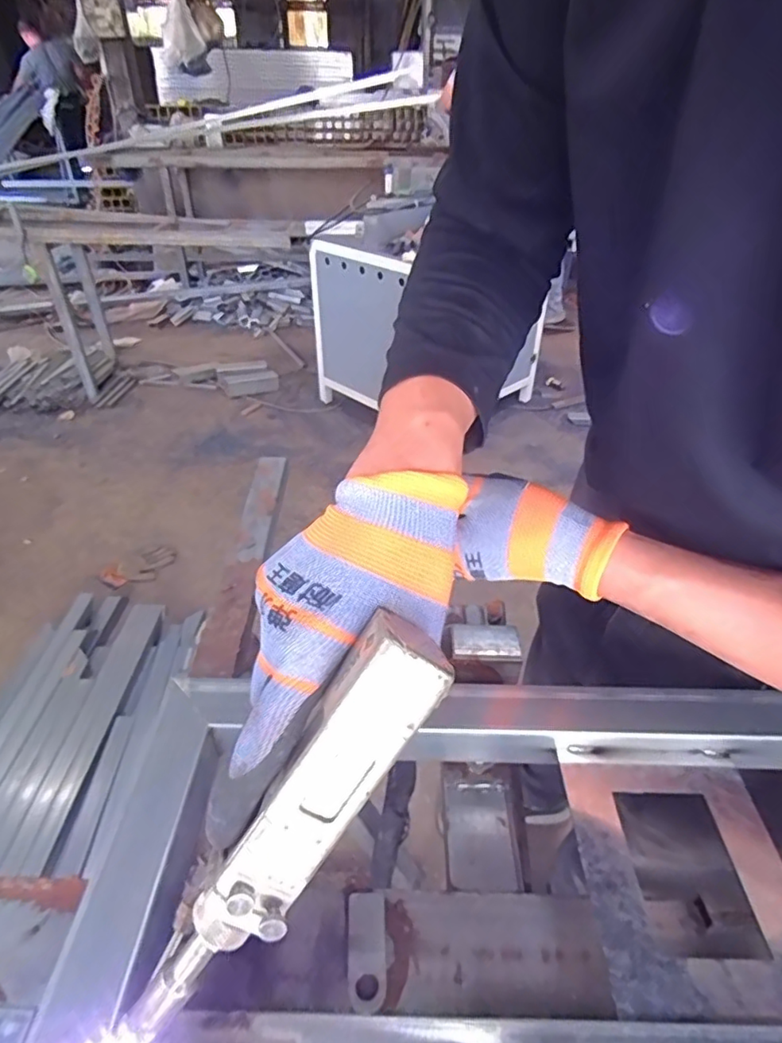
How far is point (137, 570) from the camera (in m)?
1.766
